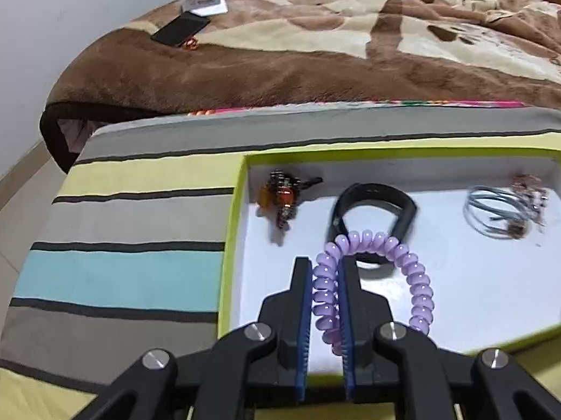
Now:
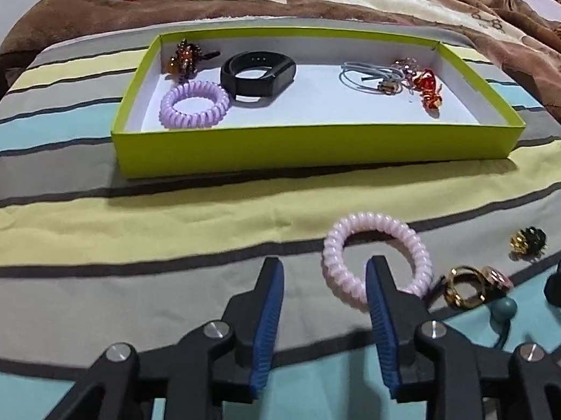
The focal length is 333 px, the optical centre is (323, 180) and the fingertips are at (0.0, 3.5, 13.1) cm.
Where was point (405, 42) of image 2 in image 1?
[525, 155]
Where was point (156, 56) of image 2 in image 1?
[244, 185]
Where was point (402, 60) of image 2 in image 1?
[523, 177]
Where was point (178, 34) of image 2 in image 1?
[269, 155]
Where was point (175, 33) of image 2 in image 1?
[265, 151]
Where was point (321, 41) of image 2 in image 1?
[437, 162]
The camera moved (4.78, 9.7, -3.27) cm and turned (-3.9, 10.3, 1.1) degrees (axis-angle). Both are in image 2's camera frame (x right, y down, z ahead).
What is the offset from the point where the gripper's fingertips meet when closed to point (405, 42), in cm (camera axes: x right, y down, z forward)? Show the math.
Match in image 1: (525, 155)
Lens distortion: too large to triangulate
Estimated depth ≈ 31.0 cm
Right of the camera ≈ 8.3 cm
Down from the camera ≈ -14.0 cm
Offset = (right, down, depth) - fingertips = (8.3, -14.0, 31.0) - (0.0, 3.5, 13.1) = (8.3, -17.5, 17.9) cm
Between the fingers? no
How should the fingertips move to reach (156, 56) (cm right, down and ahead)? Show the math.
Match in image 1: (244, 185)
Lens distortion: too large to triangulate
Estimated depth ≈ 24.2 cm
Right of the camera ≈ -14.1 cm
Down from the camera ≈ -10.5 cm
Offset = (right, down, depth) - fingertips = (-14.1, -10.5, 24.2) - (0.0, 3.5, 13.1) = (-14.1, -14.0, 11.1) cm
Between the fingers? no
